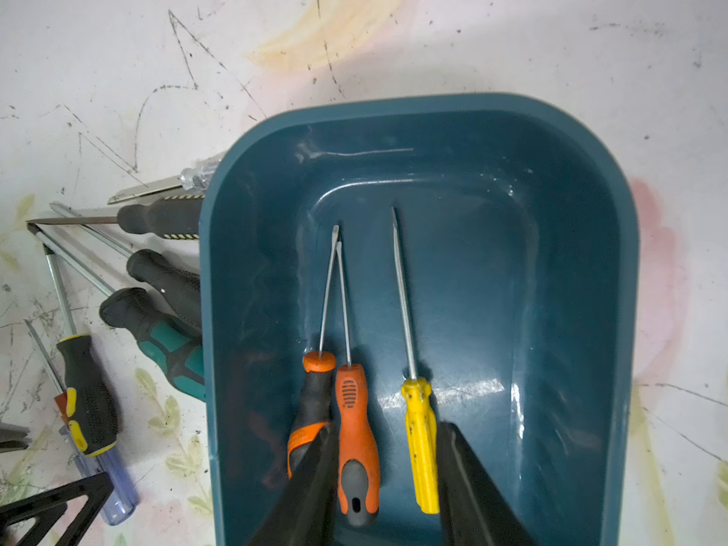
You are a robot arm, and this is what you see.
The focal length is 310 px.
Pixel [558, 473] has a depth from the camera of fourteen centimetres.
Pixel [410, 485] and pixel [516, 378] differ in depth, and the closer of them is pixel [516, 378].
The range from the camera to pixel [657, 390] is fifteen centimetres.
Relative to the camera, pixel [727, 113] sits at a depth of thirteen centimetres.
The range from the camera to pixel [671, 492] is fifteen centimetres.
